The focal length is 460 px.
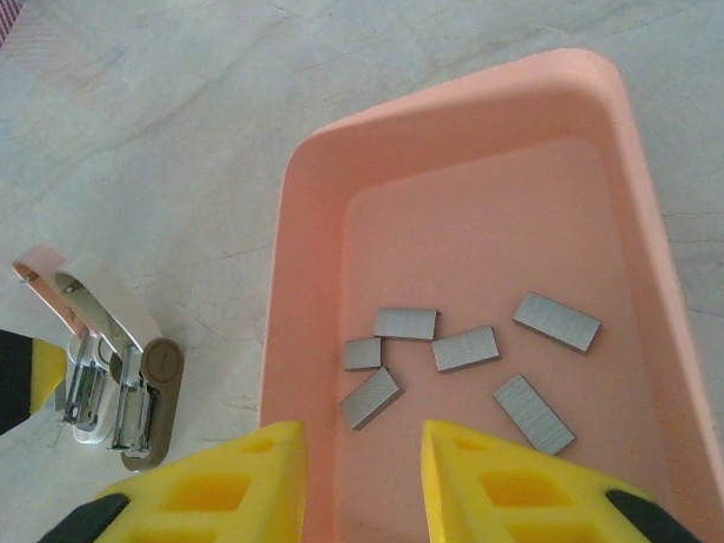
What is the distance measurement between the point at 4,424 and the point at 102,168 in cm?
23.7

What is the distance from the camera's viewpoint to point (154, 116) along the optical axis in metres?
0.36

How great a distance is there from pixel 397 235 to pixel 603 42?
0.403 feet

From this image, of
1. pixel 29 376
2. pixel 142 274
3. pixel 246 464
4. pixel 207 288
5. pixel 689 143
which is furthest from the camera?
pixel 142 274

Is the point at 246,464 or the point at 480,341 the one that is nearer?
the point at 246,464

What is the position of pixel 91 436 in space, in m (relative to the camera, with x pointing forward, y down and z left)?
(0.260, 0.095, 0.155)

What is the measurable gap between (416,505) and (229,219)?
18.6 centimetres

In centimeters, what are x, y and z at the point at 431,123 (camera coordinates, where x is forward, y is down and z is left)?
(19.0, -6.1, -2.9)

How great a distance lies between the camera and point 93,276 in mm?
212

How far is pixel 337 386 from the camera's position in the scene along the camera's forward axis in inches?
7.81

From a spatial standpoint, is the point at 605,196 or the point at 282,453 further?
the point at 605,196

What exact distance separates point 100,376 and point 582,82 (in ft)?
0.91

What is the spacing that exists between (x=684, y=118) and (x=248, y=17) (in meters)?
0.30

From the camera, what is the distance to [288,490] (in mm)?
74

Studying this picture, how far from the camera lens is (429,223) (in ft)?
0.68

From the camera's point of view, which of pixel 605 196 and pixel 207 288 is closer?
pixel 605 196

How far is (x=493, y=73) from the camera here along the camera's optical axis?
0.558 feet

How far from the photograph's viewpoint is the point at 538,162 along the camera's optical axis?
0.633 ft

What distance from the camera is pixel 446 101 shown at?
17.9 centimetres

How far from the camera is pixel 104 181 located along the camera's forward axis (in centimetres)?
35.8

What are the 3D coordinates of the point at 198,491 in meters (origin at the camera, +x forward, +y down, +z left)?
(0.070, 0.034, 0.025)

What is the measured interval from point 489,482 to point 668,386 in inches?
3.75

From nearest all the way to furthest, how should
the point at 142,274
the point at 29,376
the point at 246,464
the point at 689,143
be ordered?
the point at 246,464, the point at 689,143, the point at 29,376, the point at 142,274
